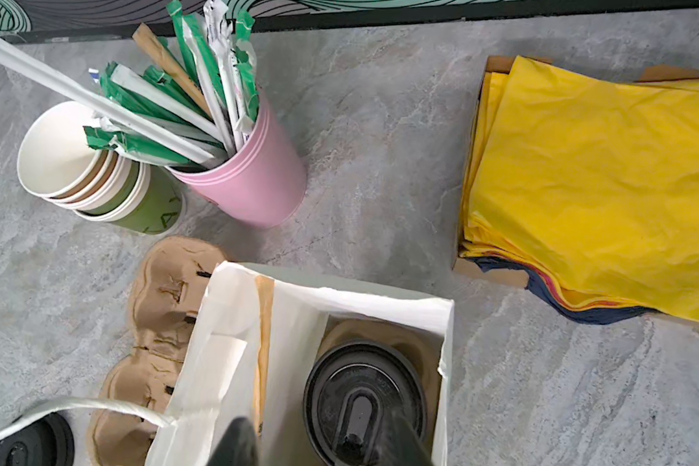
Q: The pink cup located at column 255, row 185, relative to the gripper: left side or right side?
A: Left
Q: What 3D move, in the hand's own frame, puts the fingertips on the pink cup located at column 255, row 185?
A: Left by 5.0 centimetres / down by 9.4 centimetres / forward by 31.0 centimetres
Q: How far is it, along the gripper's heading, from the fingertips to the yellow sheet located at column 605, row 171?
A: Approx. 30.1 centimetres
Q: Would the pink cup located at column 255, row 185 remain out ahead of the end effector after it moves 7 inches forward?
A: Yes
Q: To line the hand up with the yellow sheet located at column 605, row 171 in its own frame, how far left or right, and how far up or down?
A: Right by 27.0 centimetres / down by 7.8 centimetres
